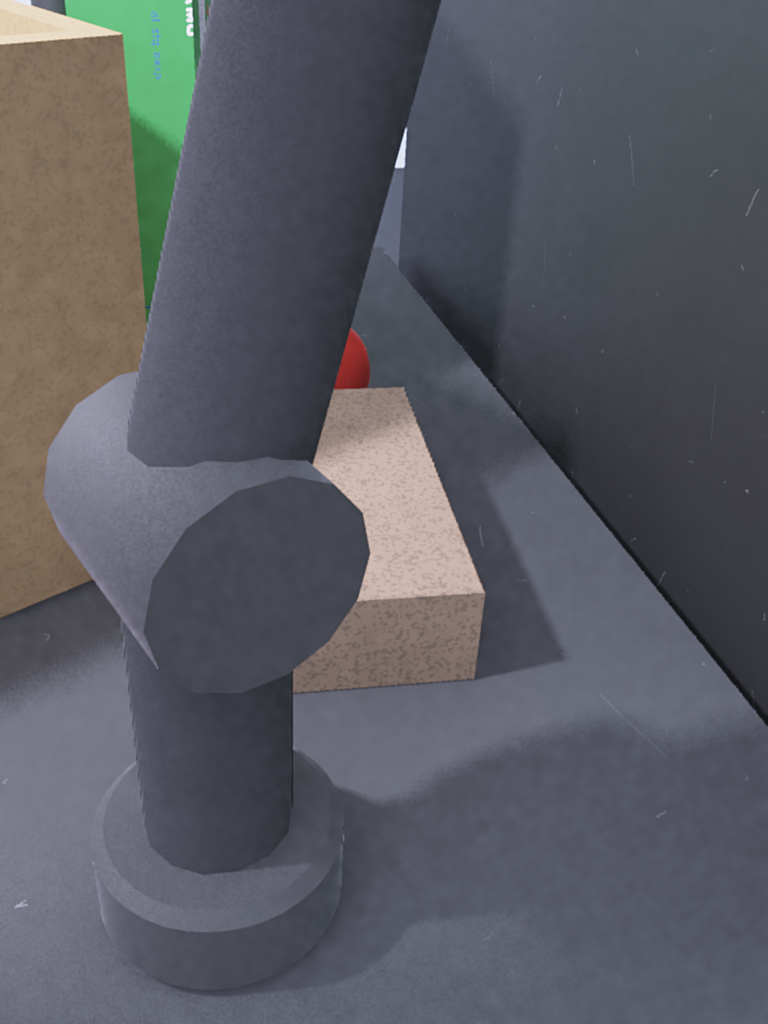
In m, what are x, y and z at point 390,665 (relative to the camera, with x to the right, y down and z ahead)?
(0.003, 0.060, 0.413)

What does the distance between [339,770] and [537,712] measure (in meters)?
0.083

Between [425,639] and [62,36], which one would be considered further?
[425,639]

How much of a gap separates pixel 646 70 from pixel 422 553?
0.249 meters

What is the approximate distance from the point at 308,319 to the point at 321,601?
0.227 feet

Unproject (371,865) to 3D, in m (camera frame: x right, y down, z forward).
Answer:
(-0.004, 0.117, 0.347)

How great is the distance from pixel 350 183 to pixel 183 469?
7.1cm

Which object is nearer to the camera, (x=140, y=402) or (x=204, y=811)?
(x=140, y=402)

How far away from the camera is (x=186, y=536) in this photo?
0.716 feet

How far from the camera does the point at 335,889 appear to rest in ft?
1.049

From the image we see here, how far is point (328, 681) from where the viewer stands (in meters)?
0.412

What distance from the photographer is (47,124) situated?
36.1cm

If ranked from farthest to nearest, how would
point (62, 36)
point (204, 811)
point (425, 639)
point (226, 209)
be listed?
1. point (425, 639)
2. point (62, 36)
3. point (204, 811)
4. point (226, 209)

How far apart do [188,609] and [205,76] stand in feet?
0.360

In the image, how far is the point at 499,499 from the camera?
541 millimetres

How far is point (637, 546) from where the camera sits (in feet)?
1.759

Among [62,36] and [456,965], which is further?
[62,36]

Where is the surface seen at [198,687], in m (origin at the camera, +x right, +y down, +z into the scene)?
(-0.043, 0.040, 0.242)

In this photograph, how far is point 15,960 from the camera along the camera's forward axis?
31.2 cm

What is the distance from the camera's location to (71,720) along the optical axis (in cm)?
39.5

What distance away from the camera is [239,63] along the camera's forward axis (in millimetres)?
200

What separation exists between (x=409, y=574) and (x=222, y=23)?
0.239m

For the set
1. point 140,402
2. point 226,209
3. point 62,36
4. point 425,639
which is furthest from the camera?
point 425,639
